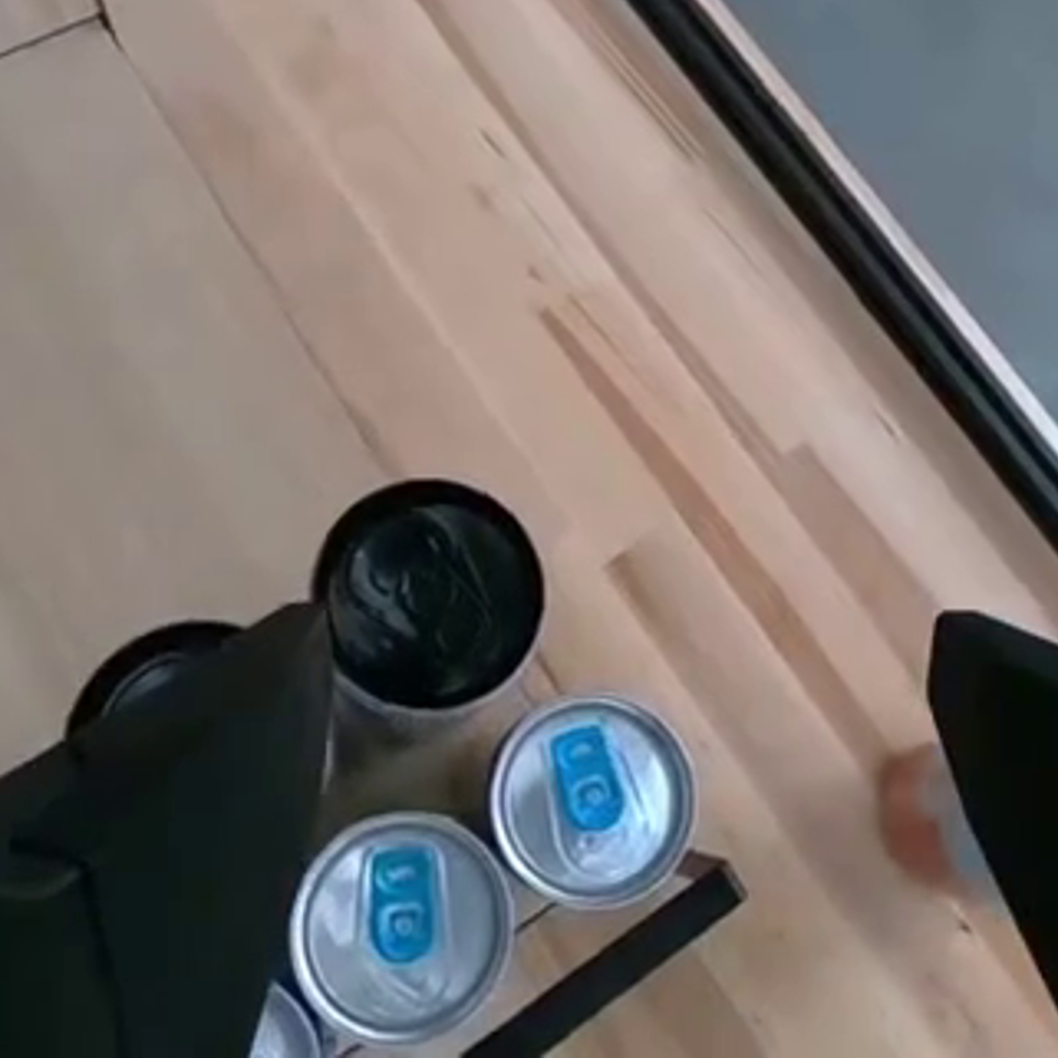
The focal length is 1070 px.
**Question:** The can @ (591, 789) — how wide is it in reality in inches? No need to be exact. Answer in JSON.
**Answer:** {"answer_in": 2}

